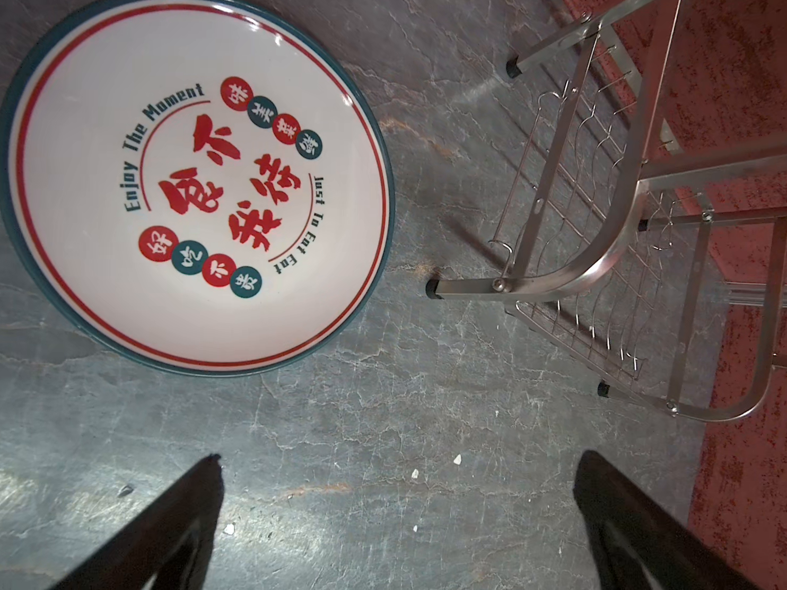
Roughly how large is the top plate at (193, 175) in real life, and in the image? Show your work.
True size ≈ 19.2 cm
Edges: (94, 337), (292, 27)
Size in pixels = sqrt((292 - 94)^2 + (337 - 27)^2) = 368 px
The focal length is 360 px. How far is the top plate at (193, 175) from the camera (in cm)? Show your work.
Distance = focal length * true size / size in pixels = 360 * 19.2 / 368 = 18.8 cm
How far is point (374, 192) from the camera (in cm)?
25.5
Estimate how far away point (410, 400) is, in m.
0.300
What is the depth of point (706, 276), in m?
0.667
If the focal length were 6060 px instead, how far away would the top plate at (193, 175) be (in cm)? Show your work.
Distance = focal length * true size / size in pixels = 6060 * 19.2 / 368 = 316.2 cm
